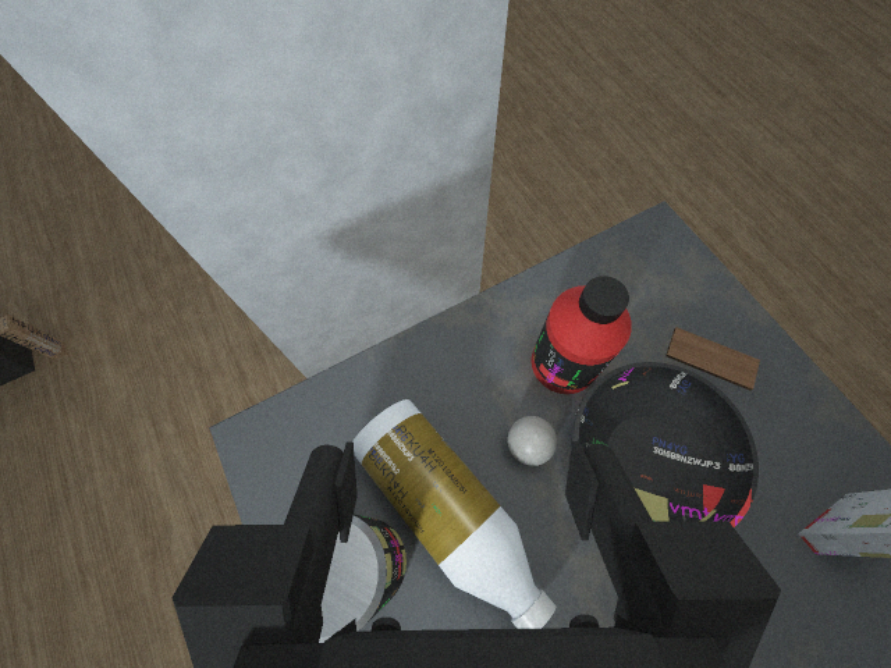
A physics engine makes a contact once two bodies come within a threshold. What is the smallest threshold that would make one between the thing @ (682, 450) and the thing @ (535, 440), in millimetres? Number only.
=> 12
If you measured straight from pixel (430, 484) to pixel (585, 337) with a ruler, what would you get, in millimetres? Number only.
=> 151
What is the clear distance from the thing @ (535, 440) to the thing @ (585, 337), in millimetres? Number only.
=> 34
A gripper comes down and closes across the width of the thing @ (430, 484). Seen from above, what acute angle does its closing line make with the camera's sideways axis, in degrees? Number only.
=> 38
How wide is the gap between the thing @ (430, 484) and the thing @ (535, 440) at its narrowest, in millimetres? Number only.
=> 36
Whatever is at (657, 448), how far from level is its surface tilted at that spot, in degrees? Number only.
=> 0
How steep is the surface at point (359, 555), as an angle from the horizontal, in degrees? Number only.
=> 0
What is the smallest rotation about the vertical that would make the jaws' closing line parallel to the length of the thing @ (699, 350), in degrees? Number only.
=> 26
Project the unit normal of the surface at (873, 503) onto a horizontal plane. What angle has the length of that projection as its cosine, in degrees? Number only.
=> 0
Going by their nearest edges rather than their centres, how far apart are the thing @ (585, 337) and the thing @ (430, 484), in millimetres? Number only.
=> 103
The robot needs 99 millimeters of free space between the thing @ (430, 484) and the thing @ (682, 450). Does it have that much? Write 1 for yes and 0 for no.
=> 0
